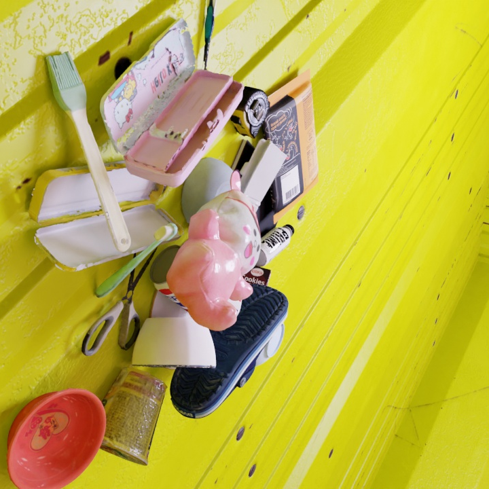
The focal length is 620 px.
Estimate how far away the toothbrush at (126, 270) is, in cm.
71.7
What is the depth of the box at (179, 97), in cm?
72.4
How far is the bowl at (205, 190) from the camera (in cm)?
90.4
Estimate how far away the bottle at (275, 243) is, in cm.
109.6
